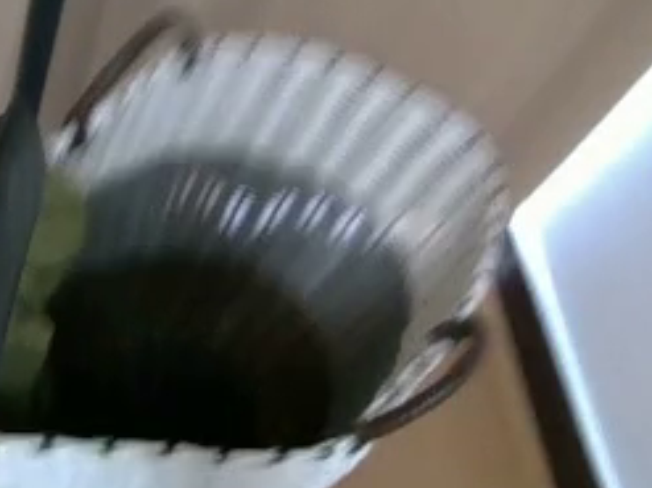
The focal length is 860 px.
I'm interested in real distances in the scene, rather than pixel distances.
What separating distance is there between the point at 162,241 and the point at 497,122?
48.6cm

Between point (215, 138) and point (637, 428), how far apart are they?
2.013 feet

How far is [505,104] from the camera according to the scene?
3.596ft

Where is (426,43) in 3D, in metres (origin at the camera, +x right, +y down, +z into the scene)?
(0.118, -0.237, 1.006)

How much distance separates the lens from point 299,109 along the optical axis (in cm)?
81.1

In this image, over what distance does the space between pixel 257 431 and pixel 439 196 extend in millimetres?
334

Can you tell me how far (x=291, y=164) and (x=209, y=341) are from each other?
22.9 centimetres

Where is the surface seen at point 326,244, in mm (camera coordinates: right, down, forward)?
(0, -1, 884)

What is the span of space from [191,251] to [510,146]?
487 mm

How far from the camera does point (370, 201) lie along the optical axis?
839mm

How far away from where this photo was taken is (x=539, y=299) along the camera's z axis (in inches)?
47.39

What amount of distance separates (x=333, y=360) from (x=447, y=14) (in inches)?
16.05

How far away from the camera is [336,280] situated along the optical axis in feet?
2.94

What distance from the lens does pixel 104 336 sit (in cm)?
90.0

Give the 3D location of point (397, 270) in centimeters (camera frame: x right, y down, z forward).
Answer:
(6.9, 2.5, 84.4)

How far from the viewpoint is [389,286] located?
2.786ft

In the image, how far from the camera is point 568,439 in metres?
1.13

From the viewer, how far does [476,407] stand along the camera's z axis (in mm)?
1149
